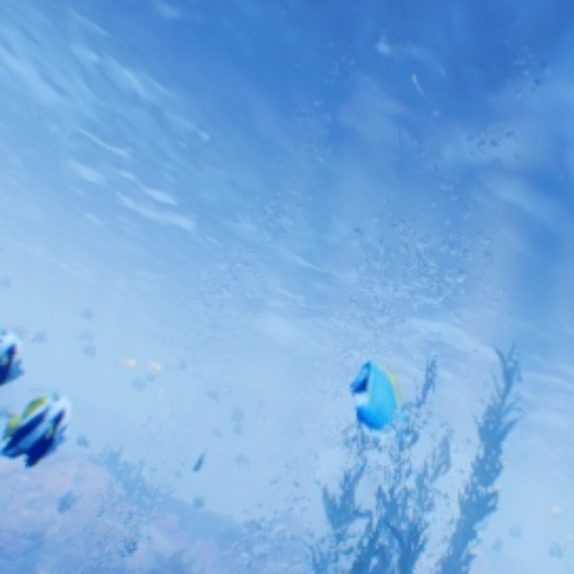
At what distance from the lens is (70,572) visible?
657 inches

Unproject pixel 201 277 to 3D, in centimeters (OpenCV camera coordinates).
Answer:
(-379, -44, 3362)

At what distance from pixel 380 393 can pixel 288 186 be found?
1623 cm

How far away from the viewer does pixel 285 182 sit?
65.1 ft

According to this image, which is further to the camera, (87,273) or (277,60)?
(87,273)

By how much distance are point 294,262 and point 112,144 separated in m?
7.56

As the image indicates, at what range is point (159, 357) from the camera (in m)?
67.9

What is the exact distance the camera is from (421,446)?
56.3m

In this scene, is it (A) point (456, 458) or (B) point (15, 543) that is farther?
(A) point (456, 458)

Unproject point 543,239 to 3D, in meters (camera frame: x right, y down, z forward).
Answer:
(6.61, -1.21, 16.42)

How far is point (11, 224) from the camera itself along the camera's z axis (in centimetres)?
3941

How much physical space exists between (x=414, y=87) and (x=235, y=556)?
720 inches

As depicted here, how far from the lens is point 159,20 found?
49.7ft

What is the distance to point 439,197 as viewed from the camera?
55.0ft

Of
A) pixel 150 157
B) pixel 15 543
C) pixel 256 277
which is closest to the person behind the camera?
pixel 15 543

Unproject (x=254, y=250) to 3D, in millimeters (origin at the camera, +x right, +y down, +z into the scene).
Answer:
(-1035, -1413, 26631)

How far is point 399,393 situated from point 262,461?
436 inches

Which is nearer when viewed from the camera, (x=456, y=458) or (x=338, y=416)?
(x=456, y=458)

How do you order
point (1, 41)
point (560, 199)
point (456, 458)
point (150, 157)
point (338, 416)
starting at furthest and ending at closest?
1. point (338, 416)
2. point (456, 458)
3. point (150, 157)
4. point (1, 41)
5. point (560, 199)

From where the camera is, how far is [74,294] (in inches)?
2071

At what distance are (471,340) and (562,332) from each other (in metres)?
4.96

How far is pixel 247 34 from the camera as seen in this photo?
46.6ft

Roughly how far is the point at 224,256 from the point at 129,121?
9285mm
